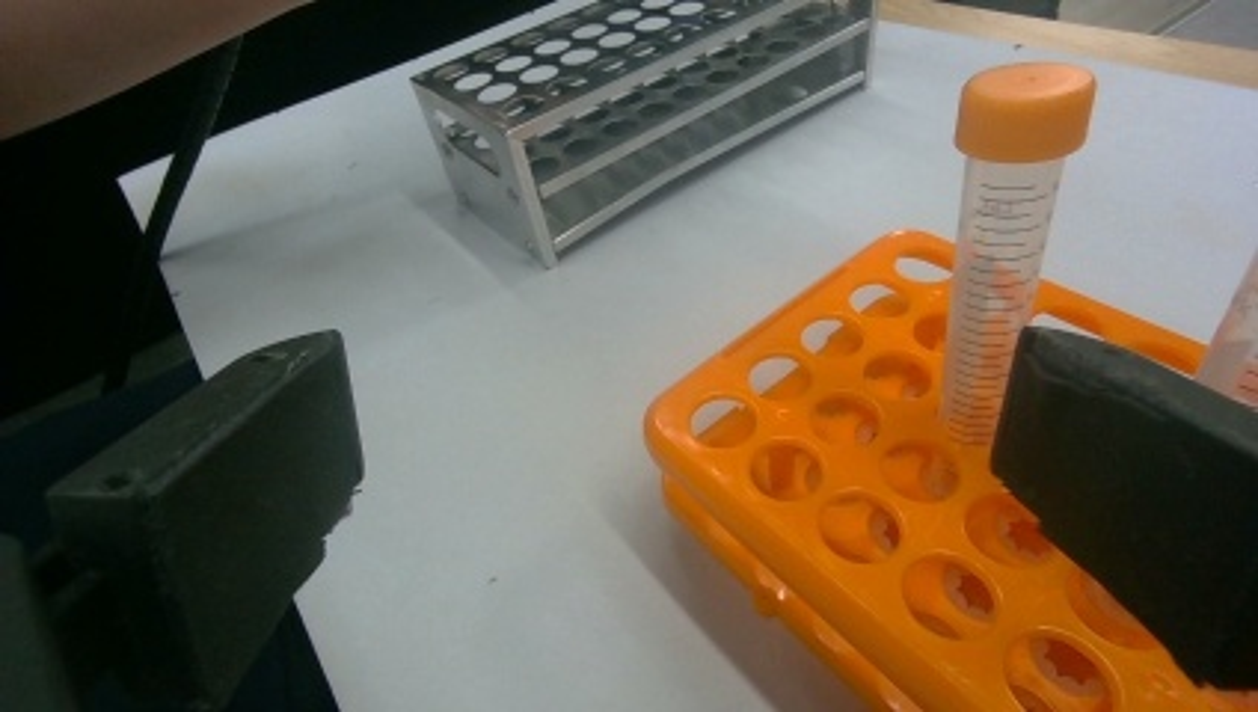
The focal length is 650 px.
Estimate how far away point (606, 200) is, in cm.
31.9
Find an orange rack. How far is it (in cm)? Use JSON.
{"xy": [853, 511], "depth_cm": 15.2}
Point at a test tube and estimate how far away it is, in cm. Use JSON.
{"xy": [1025, 114], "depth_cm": 10.9}
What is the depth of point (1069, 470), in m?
0.078
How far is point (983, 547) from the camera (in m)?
0.140
